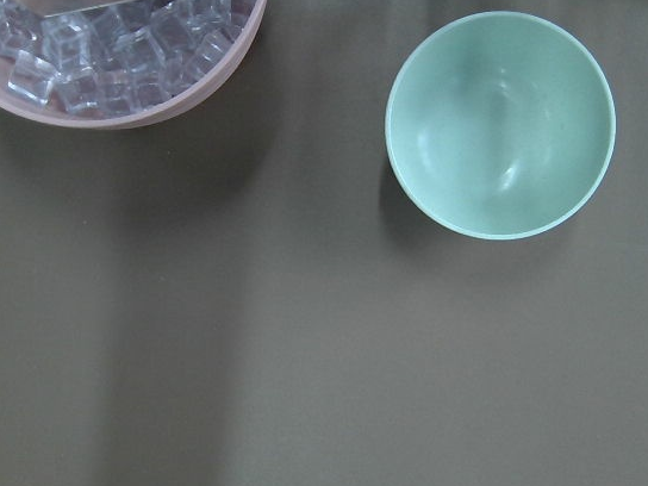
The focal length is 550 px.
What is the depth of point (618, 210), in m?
0.384
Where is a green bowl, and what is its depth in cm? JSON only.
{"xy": [502, 119], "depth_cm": 37.8}
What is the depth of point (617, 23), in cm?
38.4
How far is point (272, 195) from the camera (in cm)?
38.6
